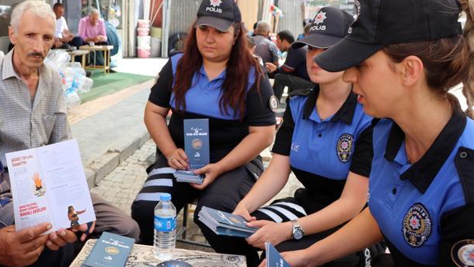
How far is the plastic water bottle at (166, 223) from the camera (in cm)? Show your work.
Edge pixels: (165, 193), (164, 261)
Actual size ~ 32.9 cm
Size in the image = sqrt((165 - 164)**2 + (261 - 193)**2) = 68 px
Focal length ~ 460 px
Distance from the camera = focal length * actual size / size in the image = 460 * 32.9 / 68 = 222.6 cm
